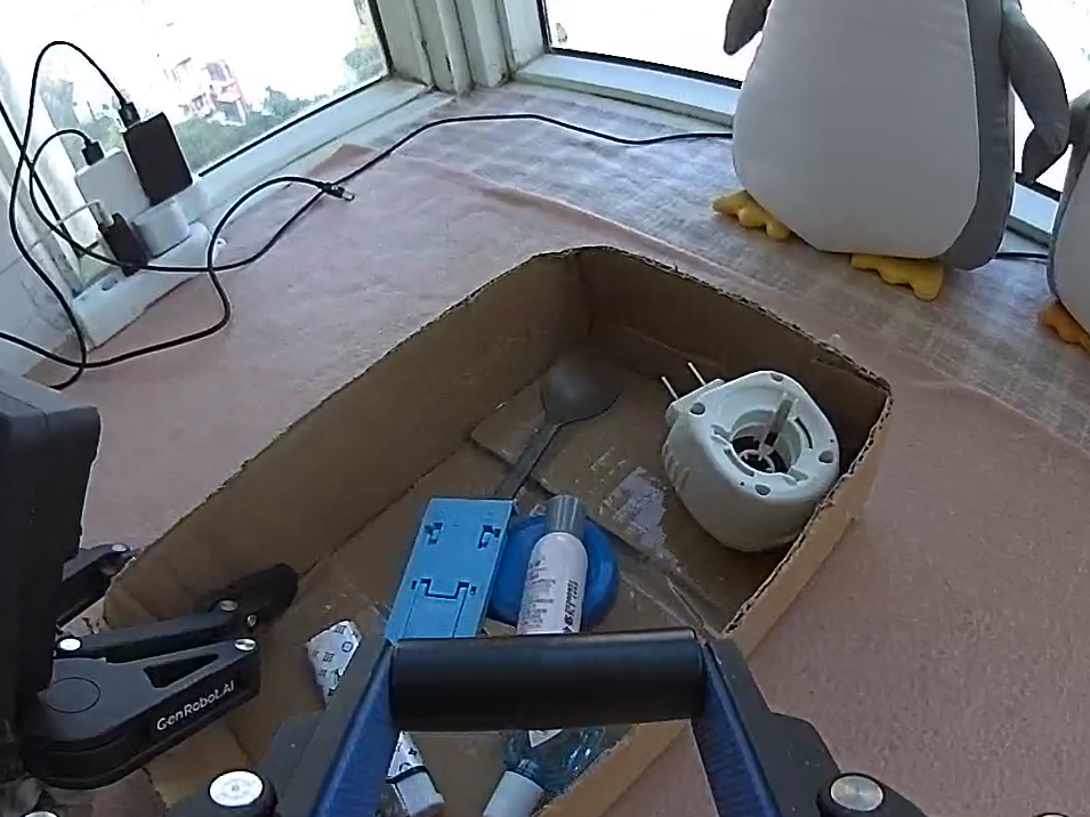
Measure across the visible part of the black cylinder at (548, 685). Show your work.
Physical size ≈ 1.5 cm
Endpoints: (546, 638), (550, 729)
Size in the image = √((550 − 546)² + (729 − 638)²) = 91 px
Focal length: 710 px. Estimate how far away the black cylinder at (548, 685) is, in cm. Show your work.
Distance = focal length × physical size / size in the image = 710 × 1.5 / 91 = 11.7 cm
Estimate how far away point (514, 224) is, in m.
0.44
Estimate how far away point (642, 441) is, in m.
0.30
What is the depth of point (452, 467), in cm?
31.3
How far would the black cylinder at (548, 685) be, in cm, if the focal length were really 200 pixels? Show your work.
Distance = focal length × physical size / size in the image = 200 × 1.5 / 91 = 3.3 cm
